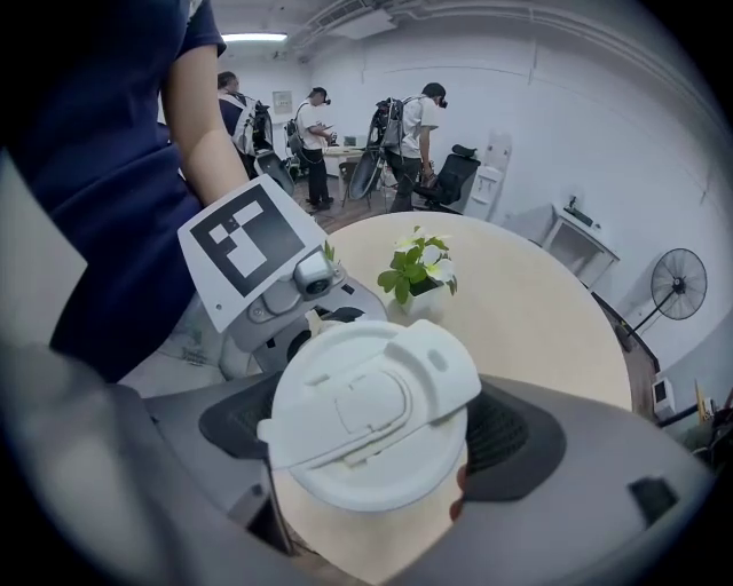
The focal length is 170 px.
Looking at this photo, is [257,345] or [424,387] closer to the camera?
[424,387]

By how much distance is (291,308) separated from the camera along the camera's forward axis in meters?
0.11

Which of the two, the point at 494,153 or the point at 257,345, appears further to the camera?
the point at 494,153

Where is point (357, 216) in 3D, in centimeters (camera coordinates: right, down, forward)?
(-16.5, -100.1, 228.5)

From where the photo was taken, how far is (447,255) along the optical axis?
0.23 meters

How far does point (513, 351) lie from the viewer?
25.5 cm

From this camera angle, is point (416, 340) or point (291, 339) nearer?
point (416, 340)

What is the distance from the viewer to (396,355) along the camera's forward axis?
0.07 m

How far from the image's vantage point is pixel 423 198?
6.618 feet

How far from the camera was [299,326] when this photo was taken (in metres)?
0.12

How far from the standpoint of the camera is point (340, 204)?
2563 millimetres

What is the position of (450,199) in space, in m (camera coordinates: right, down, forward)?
(0.969, -1.076, 1.837)

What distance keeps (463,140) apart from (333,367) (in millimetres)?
2670

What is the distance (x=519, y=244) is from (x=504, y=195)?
6.040 ft

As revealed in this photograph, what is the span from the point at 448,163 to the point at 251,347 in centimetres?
249.0

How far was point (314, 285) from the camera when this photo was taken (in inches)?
4.26

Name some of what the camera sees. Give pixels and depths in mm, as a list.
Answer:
- lid (372, 430): 52 mm

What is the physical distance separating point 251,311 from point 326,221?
235.8 cm
